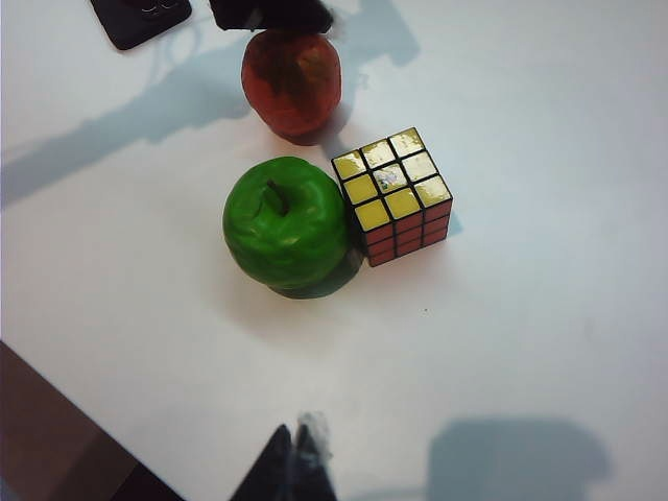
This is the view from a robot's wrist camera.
In the comparison between the wrinkled orange-red fruit seen at (290, 82) and the black phone seen at (139, 16), the closer to the camera is the wrinkled orange-red fruit.
In the comparison between the spot at pixel (559, 46) and the green apple seen at (284, 221), the closer to the camera is the green apple seen at (284, 221).
In the comparison between the spot at pixel (456, 53) and the spot at pixel (631, 170), the closer to the camera is the spot at pixel (631, 170).
In the comparison between the spot at pixel (636, 50) and the spot at pixel (458, 362), the closer to the camera is the spot at pixel (458, 362).
